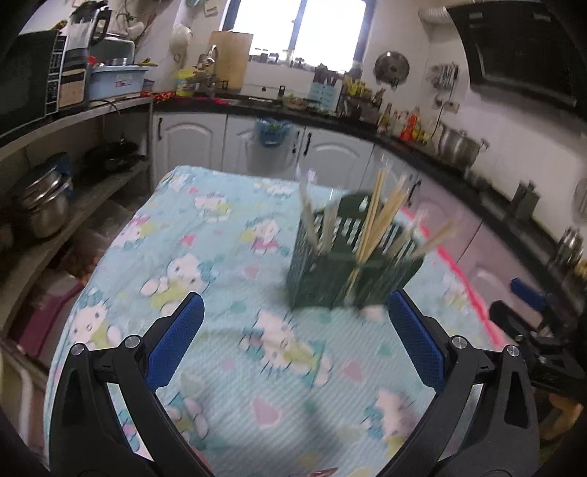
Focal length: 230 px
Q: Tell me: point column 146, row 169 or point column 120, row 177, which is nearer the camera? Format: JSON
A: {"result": "point column 120, row 177"}
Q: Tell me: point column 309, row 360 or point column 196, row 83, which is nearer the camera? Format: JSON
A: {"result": "point column 309, row 360"}
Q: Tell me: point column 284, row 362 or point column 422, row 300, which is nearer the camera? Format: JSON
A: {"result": "point column 284, row 362"}
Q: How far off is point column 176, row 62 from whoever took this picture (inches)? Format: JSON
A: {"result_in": 42.3}
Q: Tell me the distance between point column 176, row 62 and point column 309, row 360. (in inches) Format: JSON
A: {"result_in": 70.1}
